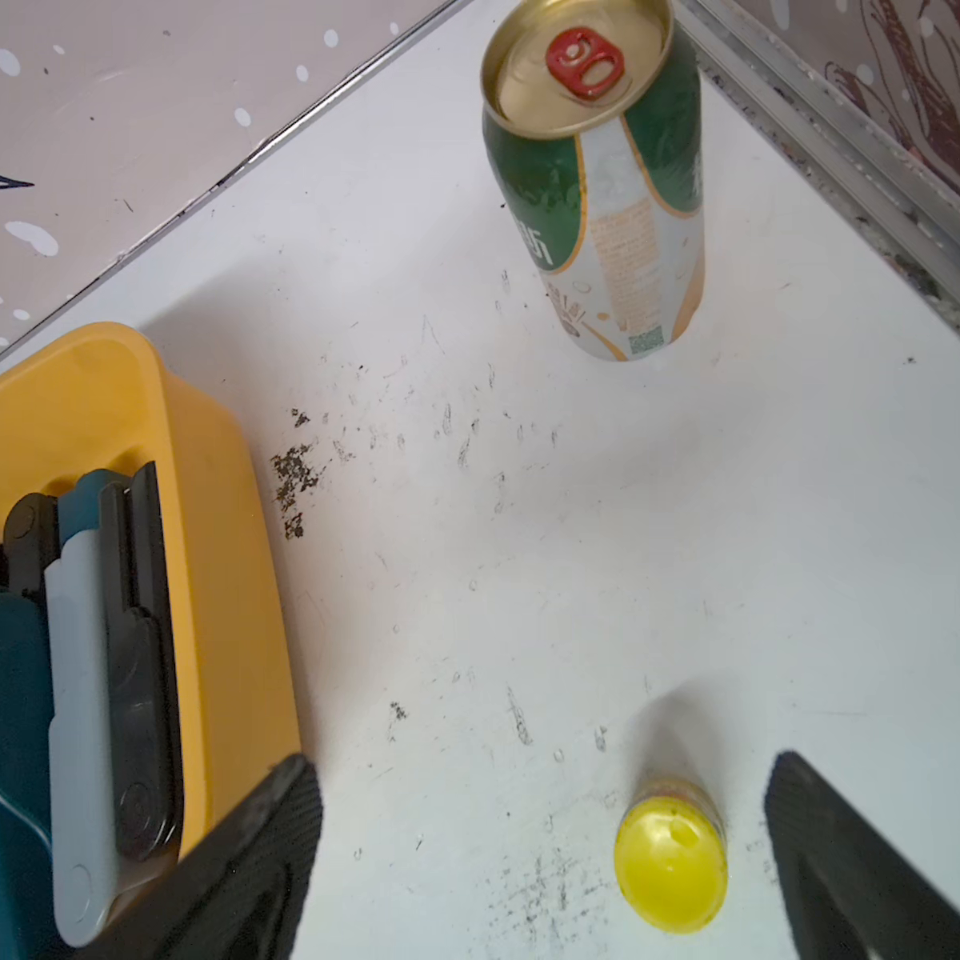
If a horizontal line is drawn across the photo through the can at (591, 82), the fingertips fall below it.
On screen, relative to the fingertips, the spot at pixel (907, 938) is lower.
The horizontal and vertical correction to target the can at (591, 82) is 11mm to the right and 111mm up.
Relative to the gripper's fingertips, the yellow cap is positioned 37mm to the right, 78mm down and 33mm forward.
